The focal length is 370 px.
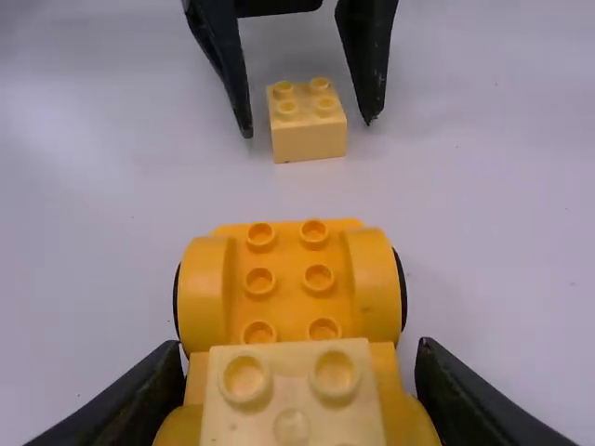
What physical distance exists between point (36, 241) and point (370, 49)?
15.6 cm

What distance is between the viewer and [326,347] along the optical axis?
72mm

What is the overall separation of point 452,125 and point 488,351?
0.11 metres

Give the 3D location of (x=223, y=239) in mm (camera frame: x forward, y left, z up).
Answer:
(104, 21, -3)

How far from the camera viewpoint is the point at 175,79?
21.7cm

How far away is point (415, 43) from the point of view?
0.23m

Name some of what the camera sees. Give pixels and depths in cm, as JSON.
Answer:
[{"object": "pale yellow block", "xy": [292, 399], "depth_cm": 6.7}]

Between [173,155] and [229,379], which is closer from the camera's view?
[229,379]

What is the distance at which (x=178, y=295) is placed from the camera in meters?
0.09

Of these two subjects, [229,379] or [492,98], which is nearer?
[229,379]

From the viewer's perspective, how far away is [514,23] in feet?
0.81

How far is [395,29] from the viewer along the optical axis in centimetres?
24.7

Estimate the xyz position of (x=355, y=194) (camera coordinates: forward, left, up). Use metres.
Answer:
(0.152, -0.024, 0.014)

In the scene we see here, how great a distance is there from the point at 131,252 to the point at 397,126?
133mm

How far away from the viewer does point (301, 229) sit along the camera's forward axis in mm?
110

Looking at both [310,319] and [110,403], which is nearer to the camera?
[110,403]

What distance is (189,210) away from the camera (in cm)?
14.9

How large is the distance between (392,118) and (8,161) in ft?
0.62
